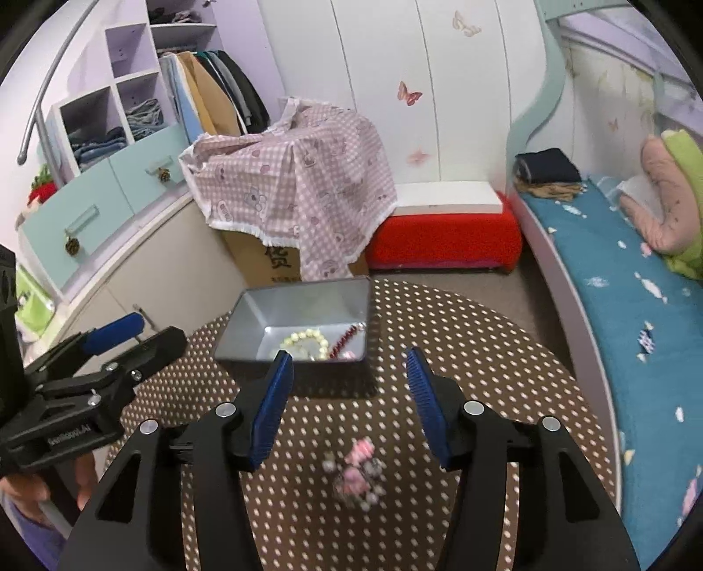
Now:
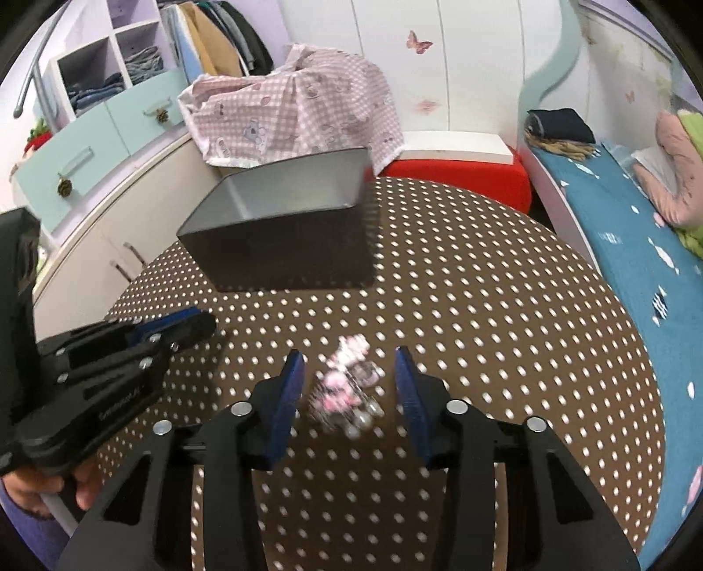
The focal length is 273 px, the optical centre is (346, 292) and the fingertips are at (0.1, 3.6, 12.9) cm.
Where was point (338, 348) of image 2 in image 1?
[352, 449]
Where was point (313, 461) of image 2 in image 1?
[339, 524]
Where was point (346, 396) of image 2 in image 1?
[360, 483]
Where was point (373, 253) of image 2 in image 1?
[375, 367]
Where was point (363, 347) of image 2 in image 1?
[370, 448]
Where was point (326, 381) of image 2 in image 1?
[345, 473]
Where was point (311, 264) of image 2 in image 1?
[326, 378]
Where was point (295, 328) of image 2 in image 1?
[317, 431]
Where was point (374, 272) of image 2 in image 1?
[376, 385]
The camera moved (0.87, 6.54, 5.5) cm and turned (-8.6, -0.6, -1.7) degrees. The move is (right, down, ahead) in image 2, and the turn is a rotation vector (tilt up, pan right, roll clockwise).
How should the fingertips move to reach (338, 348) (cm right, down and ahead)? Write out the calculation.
Same point in image 1: (352, 449)
Lens distortion: too large to triangulate
Depth ~ 16.7 cm
Right of the camera = (x - centre x) * depth / focal length = (338 - 346) * 16.7 / 273 = -0.5 cm
Down from the camera = (y - centre y) * depth / focal length = (348 - 292) * 16.7 / 273 = 3.4 cm
From the fingertips = (right, down, depth) - fingertips = (-0.5, 3.4, 16.7) - (0.1, 3.6, 12.9) = (-0.6, -0.2, 3.8) cm
Would closing now pinch that exact spot? no
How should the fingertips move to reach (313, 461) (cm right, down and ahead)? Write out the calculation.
Same point in image 1: (339, 524)
Lens distortion: noticeable, but triangulation still works here
With the camera's turn undone = (339, 524) rotated by (8.6, 0.6, 1.7) degrees = (337, 461)
Shift in x = 337 - 313 = 24 px
Pixels from centre = 337 - 346 = -9 px
Depth = (focal length * move right - pixels from centre * move ahead) / shift = (273 * 0.87 - (-9) * 5.5) / 24 = (237.51 - (-49.5)) / 24 = 287.01 / 24 = 12.0 cm
Right of the camera ~ -1.7 cm
Down from the camera ~ 8.7 cm
From the fingertips = (right, down, depth) - fingertips = (-1.7, 8.7, 12.0) - (0.1, 3.6, 12.9) = (-1.8, 5.1, -0.9) cm
Would closing now pinch that exact spot? no
